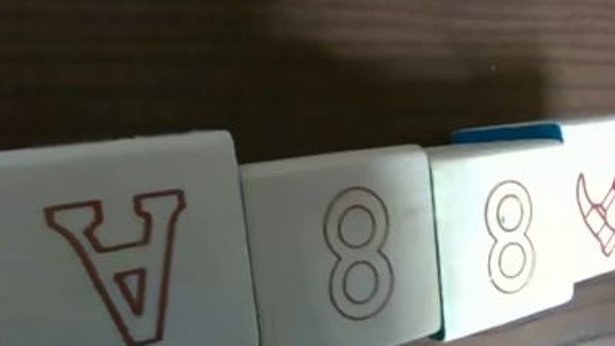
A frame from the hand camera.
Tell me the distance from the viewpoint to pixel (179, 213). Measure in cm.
6.3

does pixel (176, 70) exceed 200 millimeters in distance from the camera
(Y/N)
N

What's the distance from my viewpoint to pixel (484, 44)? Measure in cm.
12.6

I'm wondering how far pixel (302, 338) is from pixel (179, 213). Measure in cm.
2.5

